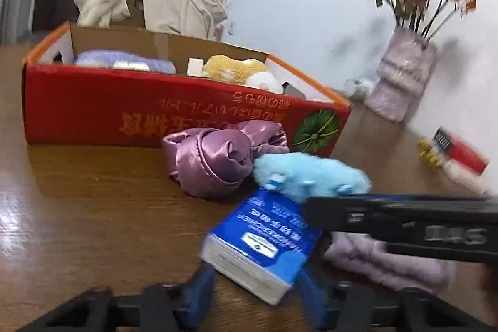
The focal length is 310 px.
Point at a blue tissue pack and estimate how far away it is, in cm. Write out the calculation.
Position in the image: (259, 244)
Edges: (227, 217), (302, 266)
Span in pixels = sqrt((302 - 227)^2 + (266 - 217)^2) = 90 px
Actual span: about 5.1 cm
Distance = focal length * actual span / span in pixels = 310 * 5.1 / 90 = 17.6 cm
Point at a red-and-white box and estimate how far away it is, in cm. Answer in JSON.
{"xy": [458, 157], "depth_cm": 53.8}
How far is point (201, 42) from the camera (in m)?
0.43
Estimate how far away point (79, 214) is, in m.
0.18
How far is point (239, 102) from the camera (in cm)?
26.9
